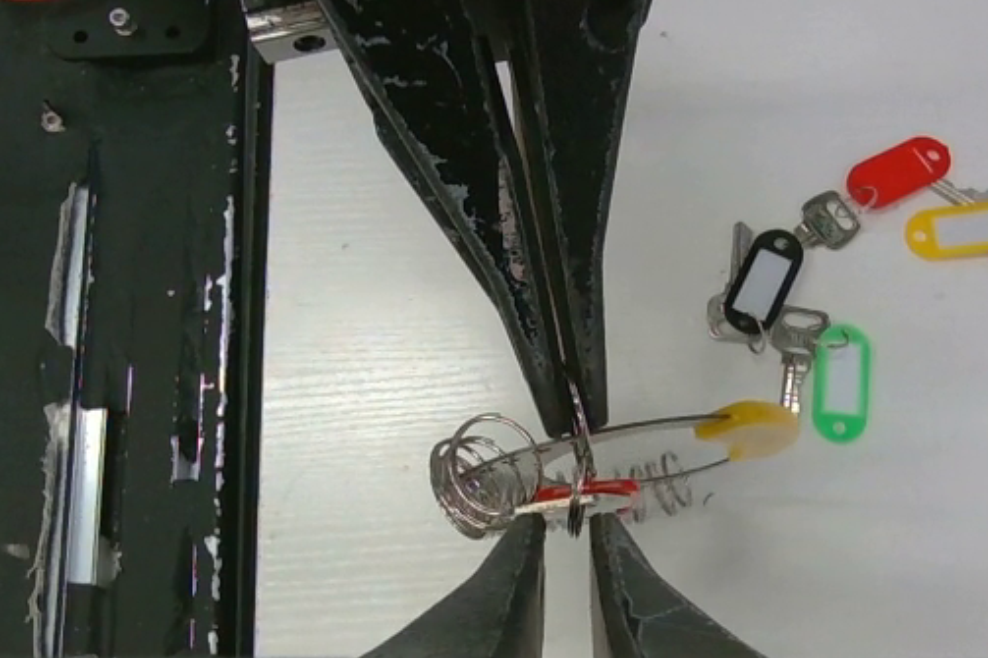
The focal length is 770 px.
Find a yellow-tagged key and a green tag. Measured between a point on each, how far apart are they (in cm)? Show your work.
Yellow-tagged key: at (985, 226), depth ≈ 32.1 cm
Green tag: at (841, 368), depth ≈ 31.0 cm
Difference in the image plane ≈ 8.9 cm
Depth difference = 32.1 - 31.0 = 1.1 cm
Straight-line distance = √(difference in the image plane² + depth difference²) = √(8.9² + 1.1²) = 9.0 cm
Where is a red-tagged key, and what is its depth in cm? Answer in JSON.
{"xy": [894, 173], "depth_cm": 32.0}
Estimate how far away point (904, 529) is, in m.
0.297
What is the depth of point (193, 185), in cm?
32.4
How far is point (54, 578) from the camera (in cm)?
29.1
